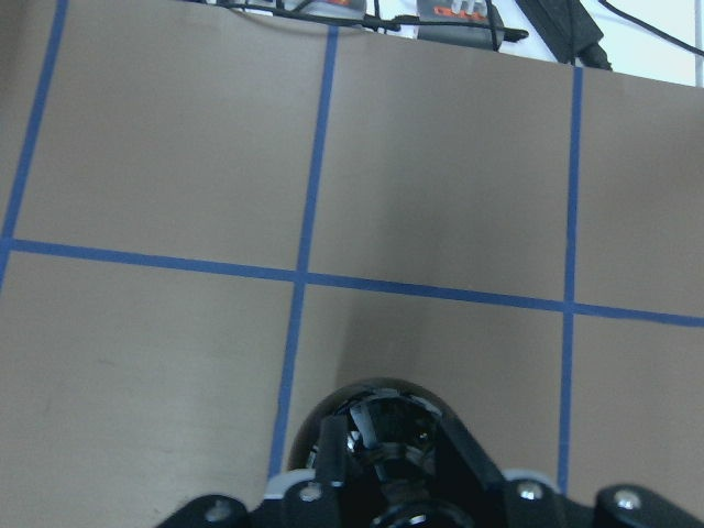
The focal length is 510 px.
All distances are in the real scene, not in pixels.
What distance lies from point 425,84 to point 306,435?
38.1 centimetres

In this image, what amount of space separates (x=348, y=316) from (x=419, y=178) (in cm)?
14.0

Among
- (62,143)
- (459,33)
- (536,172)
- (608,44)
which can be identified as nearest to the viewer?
(62,143)

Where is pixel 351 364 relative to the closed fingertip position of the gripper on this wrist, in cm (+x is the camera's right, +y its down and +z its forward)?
(-1.6, 2.7, 26.8)

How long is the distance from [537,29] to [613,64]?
97 millimetres

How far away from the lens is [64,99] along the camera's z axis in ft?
1.430

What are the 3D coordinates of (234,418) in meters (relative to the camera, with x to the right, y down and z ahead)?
(-0.099, 0.126, 0.411)

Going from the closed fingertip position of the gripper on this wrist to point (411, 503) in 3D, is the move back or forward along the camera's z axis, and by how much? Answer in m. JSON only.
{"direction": "back", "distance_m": 0.028}

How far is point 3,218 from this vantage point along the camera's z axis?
1.361 feet

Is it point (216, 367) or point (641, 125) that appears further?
point (641, 125)

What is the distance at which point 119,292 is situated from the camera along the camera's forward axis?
0.416 metres

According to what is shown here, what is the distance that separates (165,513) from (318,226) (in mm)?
259

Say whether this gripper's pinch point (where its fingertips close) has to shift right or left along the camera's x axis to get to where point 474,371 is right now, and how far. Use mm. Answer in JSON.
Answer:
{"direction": "right", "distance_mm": 90}

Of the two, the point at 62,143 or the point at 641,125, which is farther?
the point at 641,125

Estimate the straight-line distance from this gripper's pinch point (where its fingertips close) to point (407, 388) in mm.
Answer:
29

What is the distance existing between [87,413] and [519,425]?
0.354 meters

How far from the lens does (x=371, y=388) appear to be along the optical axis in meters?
0.184

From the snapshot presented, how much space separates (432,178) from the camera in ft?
1.518

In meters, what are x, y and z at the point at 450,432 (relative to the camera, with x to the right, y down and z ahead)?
(0.027, 0.049, 0.147)

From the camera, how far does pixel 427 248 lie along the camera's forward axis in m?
0.452

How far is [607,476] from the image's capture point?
439 millimetres

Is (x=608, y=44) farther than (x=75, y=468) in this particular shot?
Yes

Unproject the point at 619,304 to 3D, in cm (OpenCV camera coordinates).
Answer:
(24.1, 3.8, 46.5)

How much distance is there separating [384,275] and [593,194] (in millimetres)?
216

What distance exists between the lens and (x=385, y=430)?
0.168 meters

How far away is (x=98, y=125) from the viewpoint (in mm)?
436

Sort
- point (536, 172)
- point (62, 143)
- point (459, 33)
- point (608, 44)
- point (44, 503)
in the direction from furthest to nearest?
point (608, 44)
point (459, 33)
point (536, 172)
point (62, 143)
point (44, 503)
